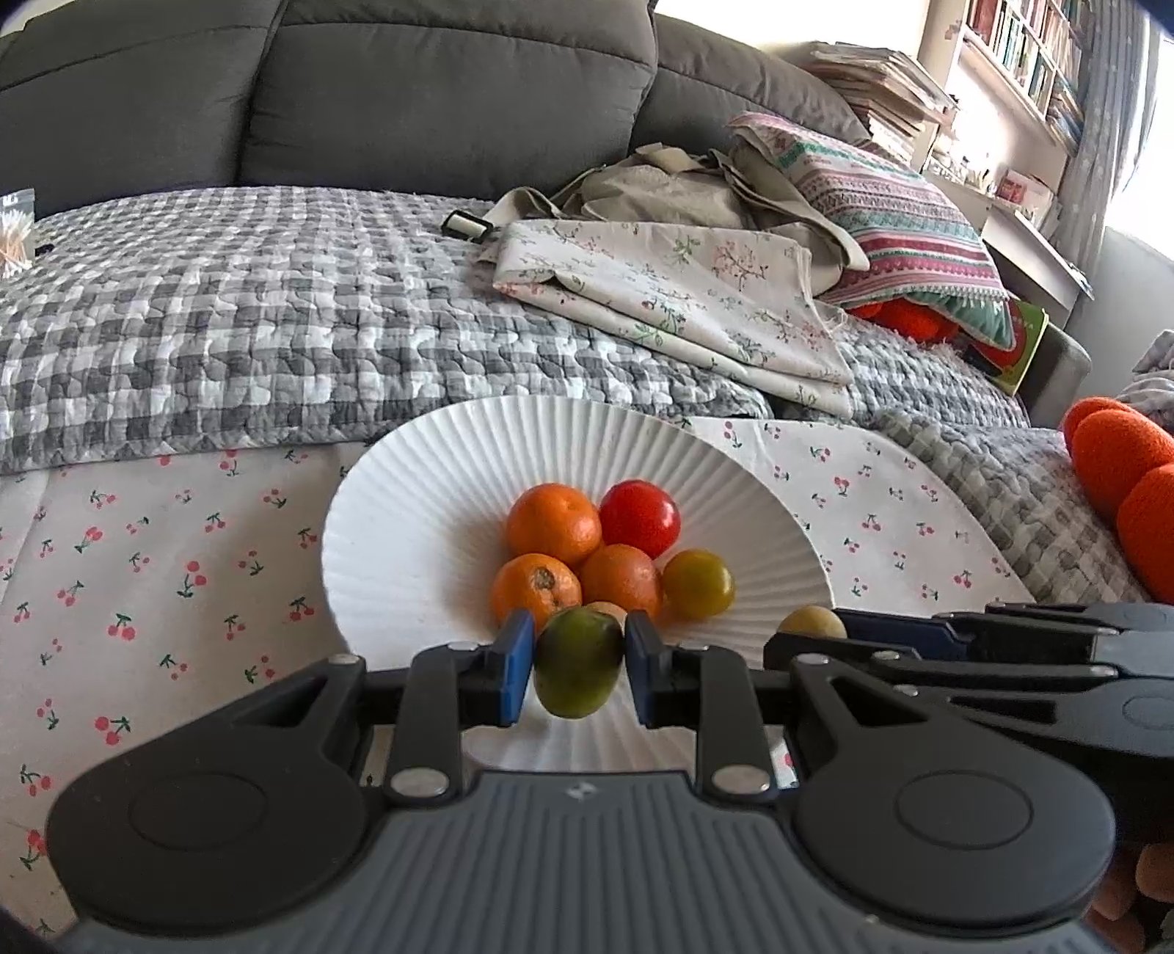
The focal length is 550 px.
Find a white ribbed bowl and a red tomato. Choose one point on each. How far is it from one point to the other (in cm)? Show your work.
White ribbed bowl: pixel (412, 529), depth ≈ 22.6 cm
Red tomato: pixel (640, 516), depth ≈ 24.3 cm
Difference across the image ≈ 9.9 cm
Depth difference = 24.3 - 22.6 = 1.7 cm
Total distance = √(difference across the image² + depth difference²) = √(9.9² + 1.7²) = 10.0 cm
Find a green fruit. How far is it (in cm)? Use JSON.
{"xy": [578, 665], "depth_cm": 14.2}
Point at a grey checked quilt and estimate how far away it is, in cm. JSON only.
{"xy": [221, 309], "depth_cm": 26.9}
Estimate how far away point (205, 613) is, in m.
0.188
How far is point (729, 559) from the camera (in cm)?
25.8
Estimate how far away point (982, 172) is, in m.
1.226
